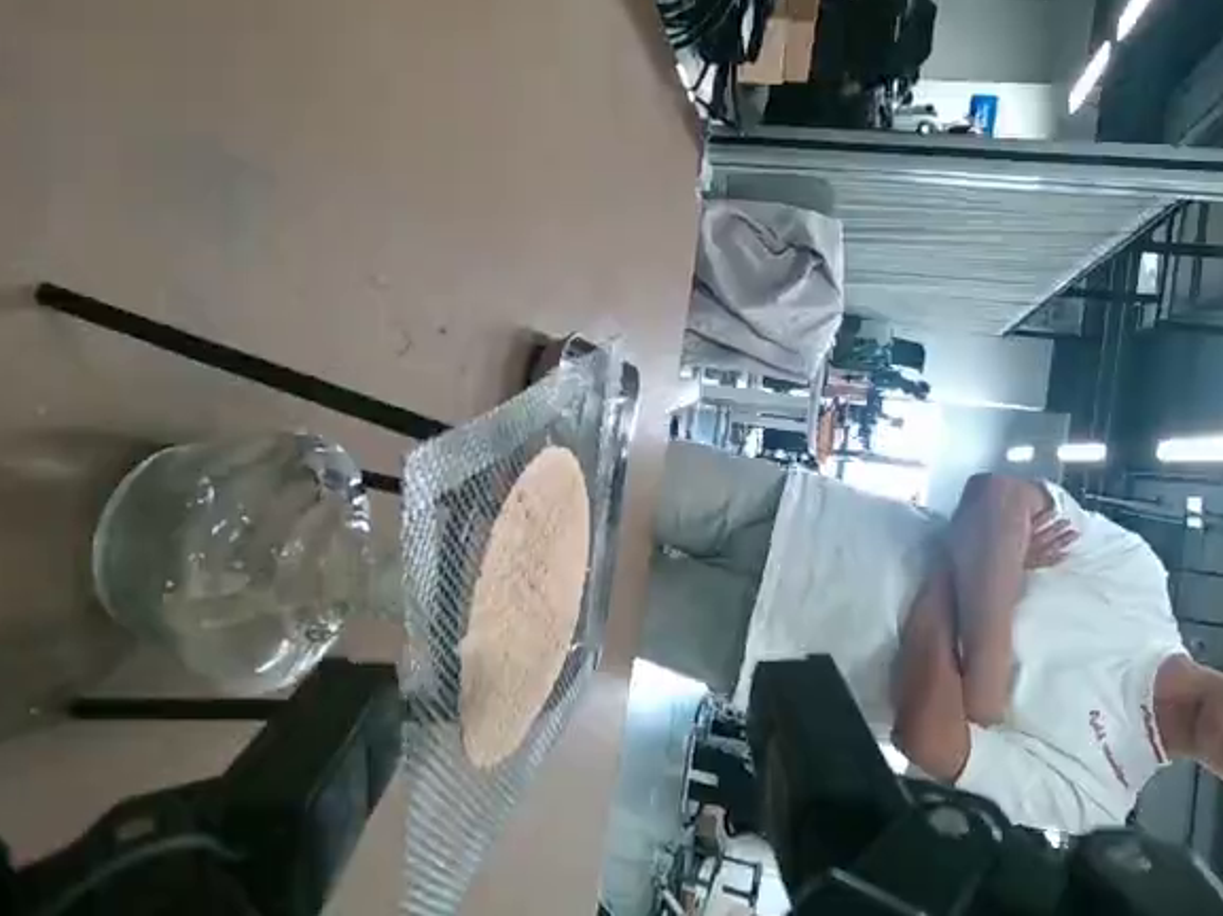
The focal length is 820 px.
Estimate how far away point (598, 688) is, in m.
0.782
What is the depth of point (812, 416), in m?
5.047
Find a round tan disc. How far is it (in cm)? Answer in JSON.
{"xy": [530, 582], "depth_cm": 20.8}
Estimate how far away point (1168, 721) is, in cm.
105.1
